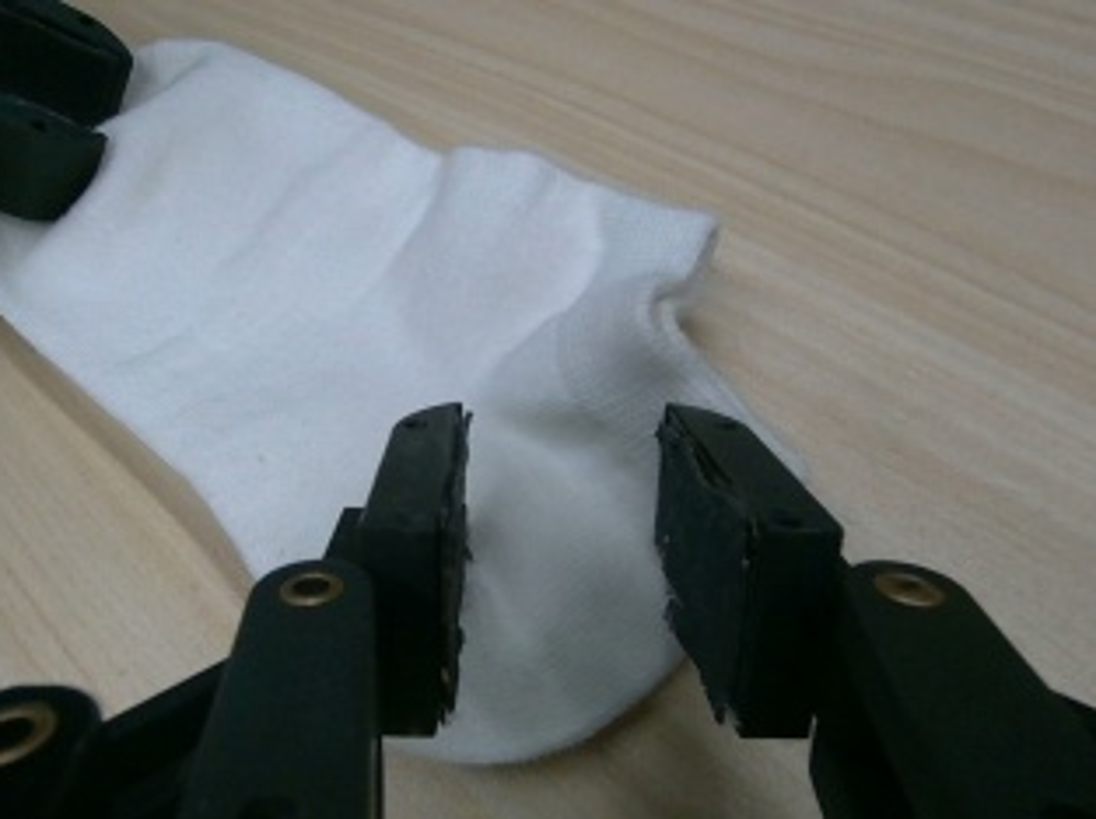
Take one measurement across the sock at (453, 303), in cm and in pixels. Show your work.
Actual size: about 8.1 cm
Endpoints: (220, 523), (585, 180)
Size in pixels = sqrt((585 - 220)^2 + (523 - 180)^2) = 501 px
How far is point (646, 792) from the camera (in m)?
0.099
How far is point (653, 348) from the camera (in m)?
0.101
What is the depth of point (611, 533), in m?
0.095
